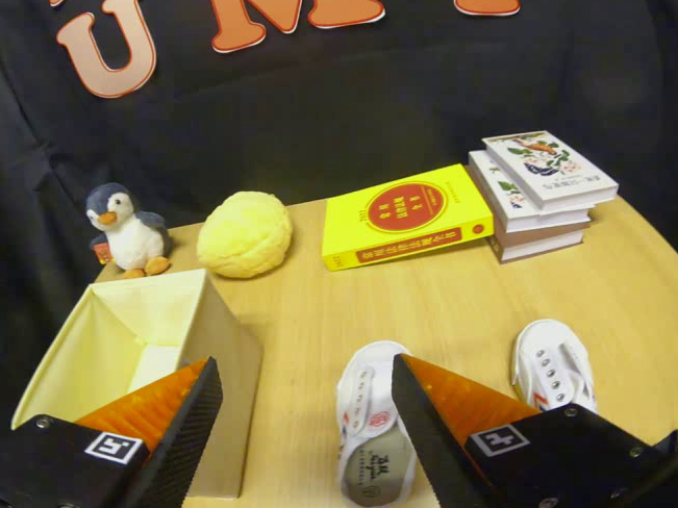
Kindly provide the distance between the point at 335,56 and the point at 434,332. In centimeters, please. Best guess: 58.0 centimeters.
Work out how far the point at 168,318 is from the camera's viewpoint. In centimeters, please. Around 39.6 centimeters.
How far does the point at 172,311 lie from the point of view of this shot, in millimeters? Approximately 386 millimeters.
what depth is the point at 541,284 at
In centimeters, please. Estimated at 41.6 centimeters.
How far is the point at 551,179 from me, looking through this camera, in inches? The point at 551,179 sits about 17.3 inches away.
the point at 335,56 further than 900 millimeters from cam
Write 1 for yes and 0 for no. 0
